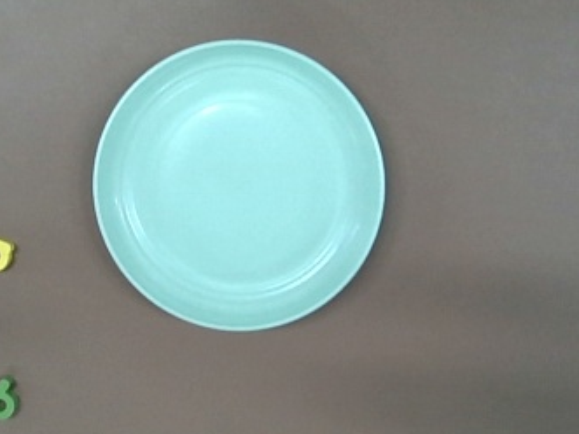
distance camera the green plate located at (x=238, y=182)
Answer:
The z-distance from the camera to the green plate located at (x=238, y=182) is 482 mm.
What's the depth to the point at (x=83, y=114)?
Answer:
The depth of the point at (x=83, y=114) is 479 mm.
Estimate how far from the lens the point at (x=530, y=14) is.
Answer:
The point at (x=530, y=14) is at a depth of 470 mm.
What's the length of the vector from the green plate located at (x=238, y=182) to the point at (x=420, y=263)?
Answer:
A string stretched from the green plate located at (x=238, y=182) to the point at (x=420, y=263) would measure 143 mm.
